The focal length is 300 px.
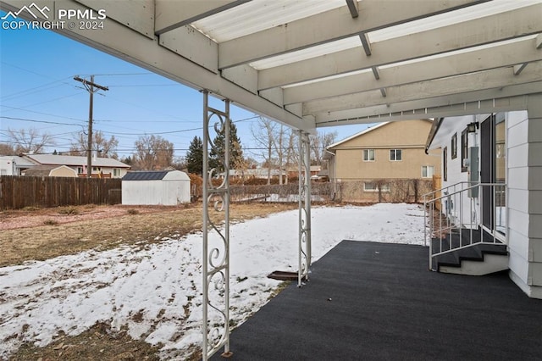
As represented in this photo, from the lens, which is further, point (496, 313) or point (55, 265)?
point (55, 265)

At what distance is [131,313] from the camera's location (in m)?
3.22

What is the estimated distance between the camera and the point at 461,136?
679 cm

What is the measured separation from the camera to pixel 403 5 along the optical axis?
60.6 inches

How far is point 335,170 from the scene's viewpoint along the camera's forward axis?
1911 centimetres

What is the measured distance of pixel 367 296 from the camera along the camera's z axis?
341 centimetres

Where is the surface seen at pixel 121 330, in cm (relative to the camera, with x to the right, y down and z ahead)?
(-144, 144, 289)

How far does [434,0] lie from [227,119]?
57.8 inches

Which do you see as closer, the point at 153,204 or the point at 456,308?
the point at 456,308

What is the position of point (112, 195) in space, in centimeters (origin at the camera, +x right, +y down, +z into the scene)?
(-865, 81, 1631)

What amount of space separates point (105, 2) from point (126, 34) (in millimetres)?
144

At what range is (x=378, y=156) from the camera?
18.4 m

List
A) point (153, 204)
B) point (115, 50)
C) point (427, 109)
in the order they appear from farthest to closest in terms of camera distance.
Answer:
point (153, 204) → point (427, 109) → point (115, 50)

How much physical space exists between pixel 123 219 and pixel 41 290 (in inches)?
272

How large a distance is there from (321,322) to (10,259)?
5699 mm

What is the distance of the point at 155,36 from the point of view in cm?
158

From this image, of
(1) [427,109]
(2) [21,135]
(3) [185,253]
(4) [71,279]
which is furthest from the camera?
(2) [21,135]

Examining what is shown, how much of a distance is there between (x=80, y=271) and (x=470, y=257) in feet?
19.0

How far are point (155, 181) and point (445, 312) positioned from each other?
1450 centimetres

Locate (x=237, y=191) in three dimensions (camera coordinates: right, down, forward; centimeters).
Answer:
(-189, 65, 1692)

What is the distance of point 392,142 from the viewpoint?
18062 mm

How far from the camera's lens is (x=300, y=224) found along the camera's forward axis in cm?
375

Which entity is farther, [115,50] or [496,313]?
[496,313]
